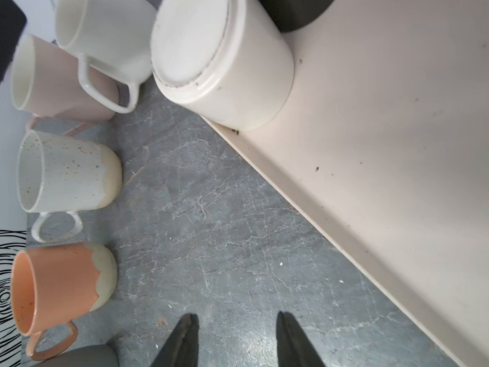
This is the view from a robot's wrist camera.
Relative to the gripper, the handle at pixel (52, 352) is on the left.
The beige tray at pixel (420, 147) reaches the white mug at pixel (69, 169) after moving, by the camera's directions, 12.0 inches to the left, 0.1 inches down and 4.8 inches forward.
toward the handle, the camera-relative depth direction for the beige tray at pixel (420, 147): farther
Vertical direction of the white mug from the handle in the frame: up
